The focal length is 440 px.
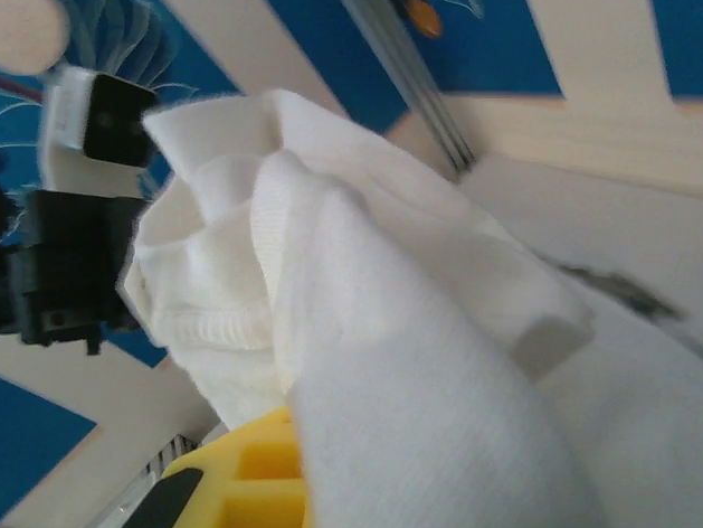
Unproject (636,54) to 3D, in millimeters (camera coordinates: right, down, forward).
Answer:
(273, -201, 417)

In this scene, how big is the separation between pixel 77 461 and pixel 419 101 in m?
0.83

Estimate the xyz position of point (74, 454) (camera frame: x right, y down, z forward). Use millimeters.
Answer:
(-452, 311, 706)

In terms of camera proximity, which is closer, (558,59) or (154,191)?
(558,59)

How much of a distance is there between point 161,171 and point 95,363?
311 mm

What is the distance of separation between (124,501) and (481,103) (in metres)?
0.88

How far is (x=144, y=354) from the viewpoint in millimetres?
694

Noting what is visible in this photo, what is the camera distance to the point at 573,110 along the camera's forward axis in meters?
0.53

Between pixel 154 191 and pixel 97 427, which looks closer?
pixel 154 191

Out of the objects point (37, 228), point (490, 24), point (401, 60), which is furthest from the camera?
point (401, 60)

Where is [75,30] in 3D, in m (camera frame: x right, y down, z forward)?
(-0.316, -0.267, 0.495)

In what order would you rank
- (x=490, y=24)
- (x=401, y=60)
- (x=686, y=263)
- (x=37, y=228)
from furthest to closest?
1. (x=401, y=60)
2. (x=490, y=24)
3. (x=686, y=263)
4. (x=37, y=228)

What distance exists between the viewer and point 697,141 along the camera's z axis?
437mm

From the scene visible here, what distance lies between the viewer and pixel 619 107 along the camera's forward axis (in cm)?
47.9

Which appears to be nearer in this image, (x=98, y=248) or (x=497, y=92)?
(x=98, y=248)

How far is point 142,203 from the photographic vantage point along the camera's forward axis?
0.20 metres

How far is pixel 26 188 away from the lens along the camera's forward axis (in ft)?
1.76

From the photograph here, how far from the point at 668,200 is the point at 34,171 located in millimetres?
757

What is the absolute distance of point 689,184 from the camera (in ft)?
1.59

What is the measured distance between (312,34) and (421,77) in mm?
192

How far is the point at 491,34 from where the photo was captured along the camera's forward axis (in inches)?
21.36

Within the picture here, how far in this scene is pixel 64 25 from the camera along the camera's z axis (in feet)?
1.59

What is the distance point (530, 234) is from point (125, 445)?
0.73 meters
